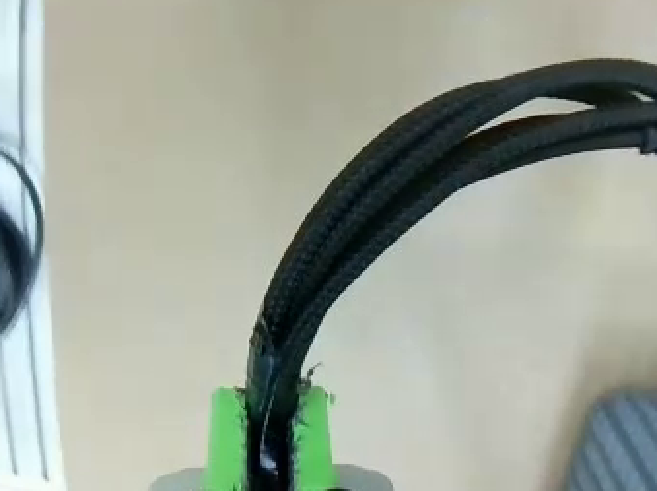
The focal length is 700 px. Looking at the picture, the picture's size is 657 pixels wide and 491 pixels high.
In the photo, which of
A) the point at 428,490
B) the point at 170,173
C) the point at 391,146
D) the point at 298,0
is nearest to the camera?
the point at 391,146

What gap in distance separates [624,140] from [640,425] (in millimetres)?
258

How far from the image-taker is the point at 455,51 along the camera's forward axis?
0.317 meters

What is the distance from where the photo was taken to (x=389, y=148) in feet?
0.425

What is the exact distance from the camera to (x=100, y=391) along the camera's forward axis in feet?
1.246

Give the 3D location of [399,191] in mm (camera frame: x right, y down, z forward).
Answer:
(13, -10, 130)

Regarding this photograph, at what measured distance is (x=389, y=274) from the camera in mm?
354

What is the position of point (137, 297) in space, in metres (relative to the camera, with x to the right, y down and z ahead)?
(-0.101, 0.028, 0.361)

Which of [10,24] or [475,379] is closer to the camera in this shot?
[475,379]

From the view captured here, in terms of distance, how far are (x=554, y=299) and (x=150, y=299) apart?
212mm

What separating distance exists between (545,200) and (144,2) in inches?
8.54

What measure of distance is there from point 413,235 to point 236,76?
0.379 ft

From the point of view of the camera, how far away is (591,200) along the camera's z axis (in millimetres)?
339

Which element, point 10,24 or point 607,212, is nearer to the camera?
point 607,212

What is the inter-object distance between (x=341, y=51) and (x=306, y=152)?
2.01 inches

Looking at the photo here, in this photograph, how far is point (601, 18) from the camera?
309 mm

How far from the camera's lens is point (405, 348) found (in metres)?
0.367

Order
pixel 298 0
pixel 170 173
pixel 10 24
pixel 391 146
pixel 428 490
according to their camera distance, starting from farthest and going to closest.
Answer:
pixel 10 24 → pixel 428 490 → pixel 170 173 → pixel 298 0 → pixel 391 146

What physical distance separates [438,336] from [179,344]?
0.137 metres

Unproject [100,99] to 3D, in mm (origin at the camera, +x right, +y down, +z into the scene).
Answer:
(-111, -72, 328)

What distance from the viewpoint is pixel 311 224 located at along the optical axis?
0.133 m

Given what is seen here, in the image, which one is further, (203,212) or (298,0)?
(203,212)

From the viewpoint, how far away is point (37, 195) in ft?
1.614
